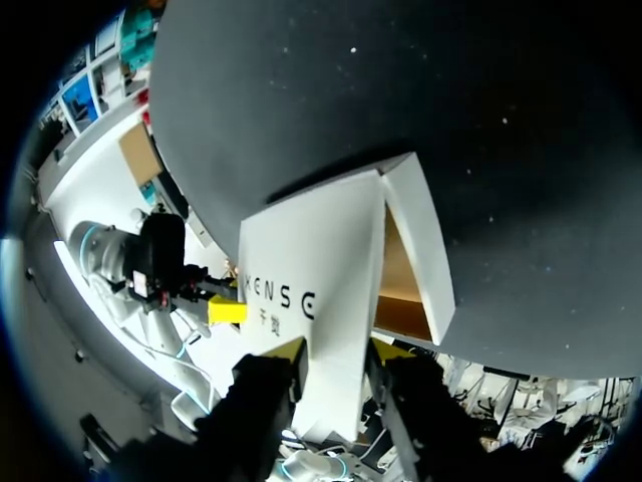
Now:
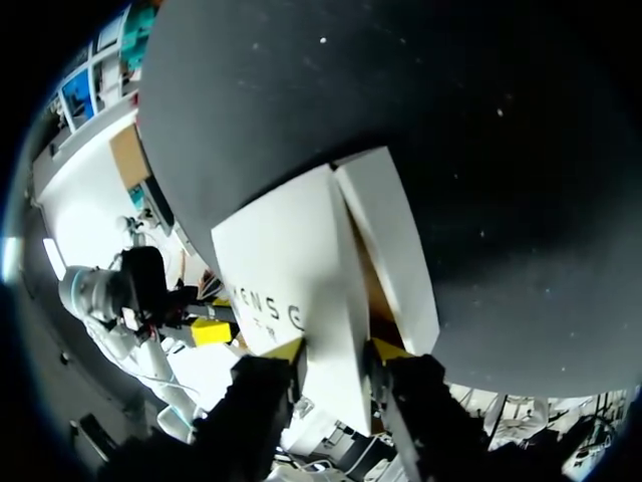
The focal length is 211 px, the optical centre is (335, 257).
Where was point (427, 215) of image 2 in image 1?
[445, 204]
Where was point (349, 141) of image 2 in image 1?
[378, 140]
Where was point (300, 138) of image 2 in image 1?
[332, 136]
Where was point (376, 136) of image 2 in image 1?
[402, 137]
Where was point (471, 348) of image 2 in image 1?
[484, 324]
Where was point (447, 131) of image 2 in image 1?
[461, 135]
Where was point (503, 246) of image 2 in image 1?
[508, 230]
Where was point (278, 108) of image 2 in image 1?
[309, 109]
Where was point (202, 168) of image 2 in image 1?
[225, 161]
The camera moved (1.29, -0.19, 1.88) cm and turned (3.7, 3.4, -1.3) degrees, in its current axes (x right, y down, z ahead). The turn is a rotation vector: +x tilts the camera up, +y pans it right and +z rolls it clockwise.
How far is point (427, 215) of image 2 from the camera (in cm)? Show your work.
Same point in image 1: (445, 204)
Lens distortion: too large to triangulate
Depth ≈ 9.8 cm
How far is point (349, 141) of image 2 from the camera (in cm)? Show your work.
Same point in image 1: (378, 140)
Lens distortion: too large to triangulate
Depth ≈ 9.5 cm
